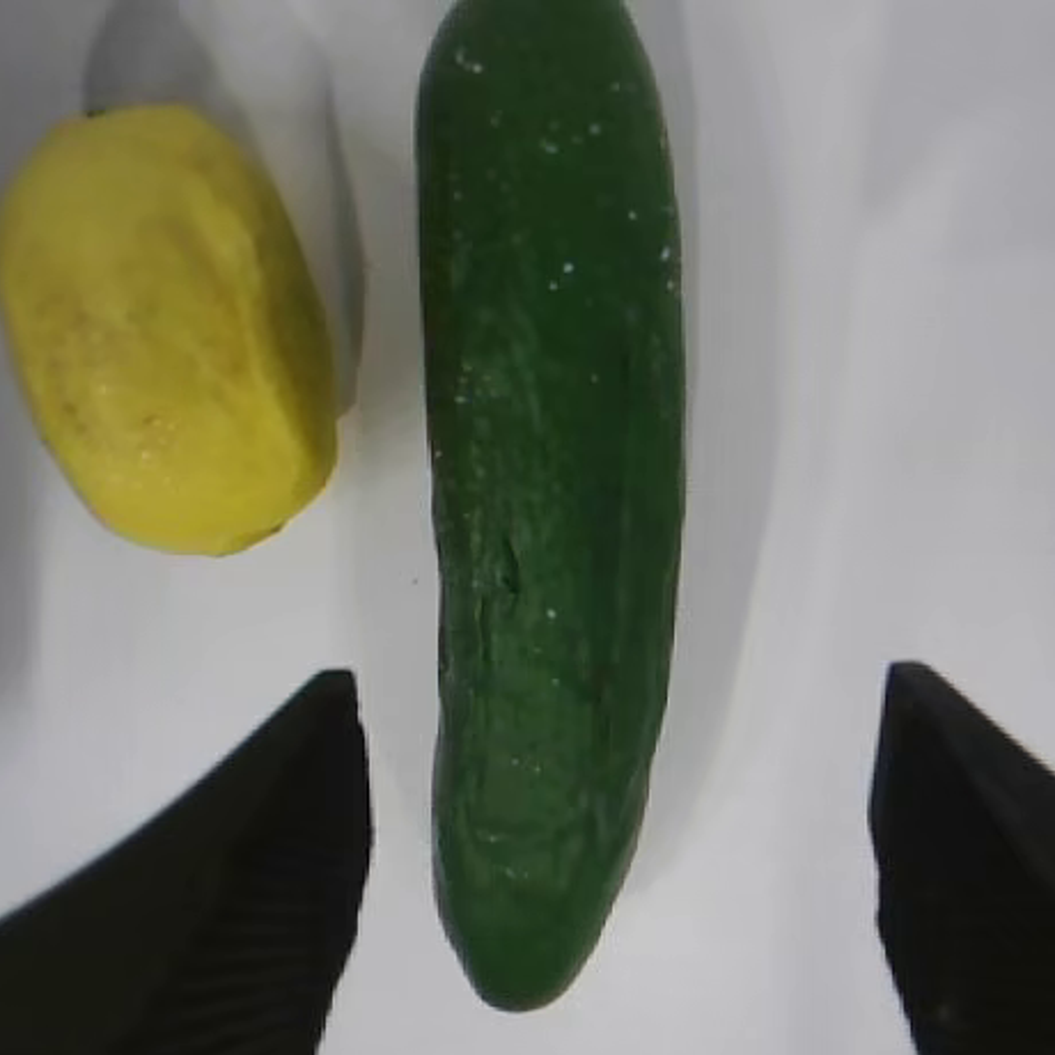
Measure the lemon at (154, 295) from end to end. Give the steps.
Actual size ≈ 6.9 cm
Endpoints: (95, 117), (240, 550)
Apparent size = √((240 − 95)² + (550 − 117)²) = 457 px
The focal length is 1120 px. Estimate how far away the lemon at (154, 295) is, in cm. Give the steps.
Depth = focal length × actual size / apparent size = 1120 × 6.9 / 457 = 16.9 cm
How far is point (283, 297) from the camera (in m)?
0.18
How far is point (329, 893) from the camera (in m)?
0.11
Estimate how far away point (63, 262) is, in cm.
16.5
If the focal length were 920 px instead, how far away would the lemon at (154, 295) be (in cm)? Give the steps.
Depth = focal length × actual size / apparent size = 920 × 6.9 / 457 = 13.9 cm
